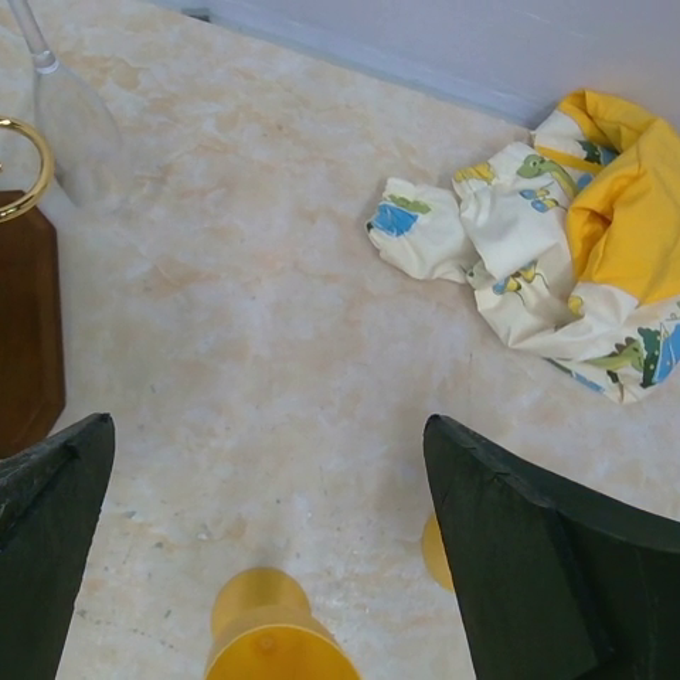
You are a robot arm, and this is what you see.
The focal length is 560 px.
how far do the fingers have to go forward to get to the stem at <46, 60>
Around 23.1 cm.
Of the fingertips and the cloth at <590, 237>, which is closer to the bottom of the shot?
The fingertips.
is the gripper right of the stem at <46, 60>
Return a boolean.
True
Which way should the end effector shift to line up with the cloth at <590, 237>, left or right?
Right.
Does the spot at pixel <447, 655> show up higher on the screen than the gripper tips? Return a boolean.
False.
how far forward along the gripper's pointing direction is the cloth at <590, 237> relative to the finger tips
Around 25.6 cm.
